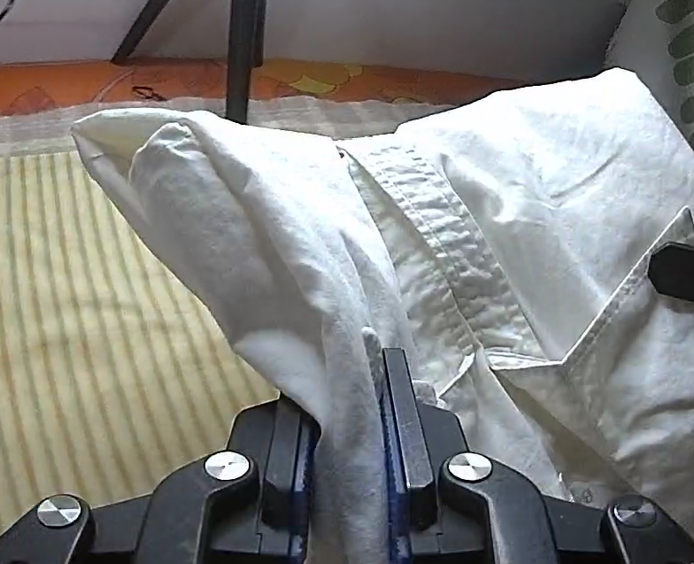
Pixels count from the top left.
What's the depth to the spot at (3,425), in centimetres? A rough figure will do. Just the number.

19

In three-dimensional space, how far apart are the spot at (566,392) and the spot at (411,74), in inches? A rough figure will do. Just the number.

18

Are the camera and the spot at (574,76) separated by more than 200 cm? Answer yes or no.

no

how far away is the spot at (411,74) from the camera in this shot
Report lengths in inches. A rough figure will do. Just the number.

21

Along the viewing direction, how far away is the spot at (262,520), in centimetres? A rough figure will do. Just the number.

8

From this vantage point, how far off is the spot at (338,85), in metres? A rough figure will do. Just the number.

0.47

